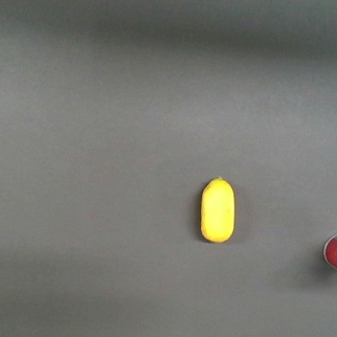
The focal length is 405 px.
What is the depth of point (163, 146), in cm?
56.8
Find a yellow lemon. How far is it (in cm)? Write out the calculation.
Pixel: (217, 211)
Edges: (217, 177), (217, 243)
Span in the image = 243 − 177 = 66 px
True span ≈ 8.9 cm
Distance = focal length × true span ÷ span in the image = 405 × 8.9 ÷ 66 = 54.6 cm
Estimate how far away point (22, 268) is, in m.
0.593
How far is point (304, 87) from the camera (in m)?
0.556
